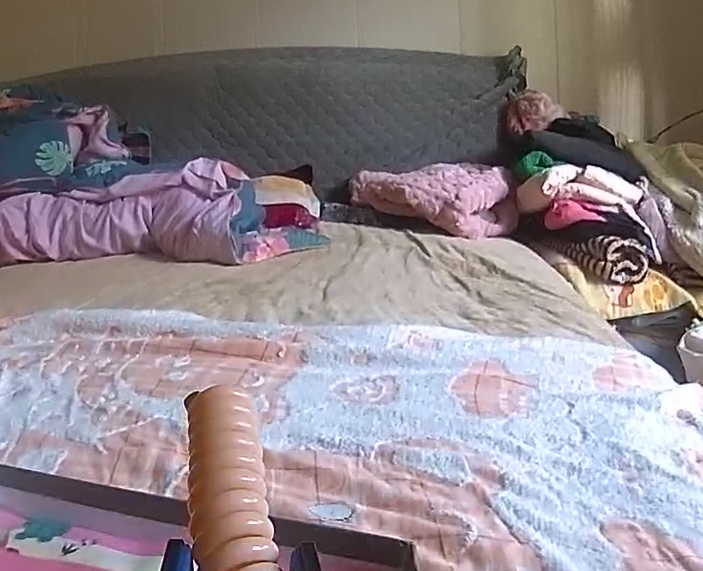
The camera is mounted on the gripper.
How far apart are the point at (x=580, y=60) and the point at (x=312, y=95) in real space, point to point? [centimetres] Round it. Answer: 107 centimetres
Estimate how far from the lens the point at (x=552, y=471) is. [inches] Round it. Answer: 18 inches
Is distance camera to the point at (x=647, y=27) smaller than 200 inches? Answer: yes
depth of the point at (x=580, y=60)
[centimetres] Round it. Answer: 209 centimetres
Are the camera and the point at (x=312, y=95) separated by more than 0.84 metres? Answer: yes
